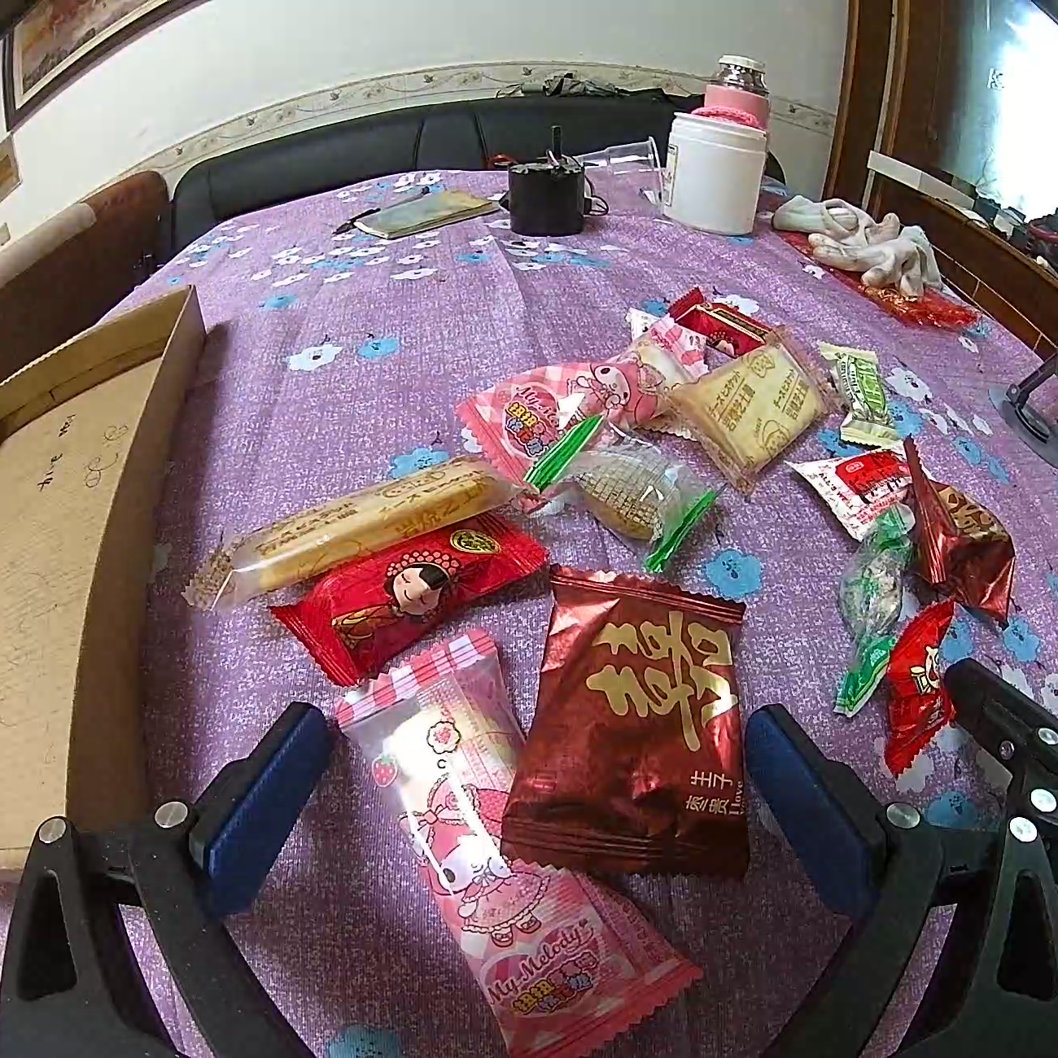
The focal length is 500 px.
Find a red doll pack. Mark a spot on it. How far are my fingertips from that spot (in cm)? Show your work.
Where the fingertips would meet: pixel (536, 691), depth ≈ 13.1 cm
Red doll pack: pixel (408, 595), depth ≈ 11.7 cm
Forward = object depth − fingertip depth = 11.7 − 13.1 = -1.4 cm
Right of the fingertips ≈ -3.1 cm
Down from the fingertips ≈ -2.7 cm
Distance = √(forward² + right² + down²) = √((-1.4)² + (-3.1)² + (-2.7)²) = 4.3 cm
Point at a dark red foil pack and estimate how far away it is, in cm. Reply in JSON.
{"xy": [636, 725], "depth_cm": 9.4}
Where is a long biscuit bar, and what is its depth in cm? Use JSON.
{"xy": [367, 522], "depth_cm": 12.4}
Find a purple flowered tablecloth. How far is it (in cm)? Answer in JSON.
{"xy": [400, 326], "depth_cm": 22.5}
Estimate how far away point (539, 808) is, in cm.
8.3
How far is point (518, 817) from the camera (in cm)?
8.2
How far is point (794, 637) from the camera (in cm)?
12.7
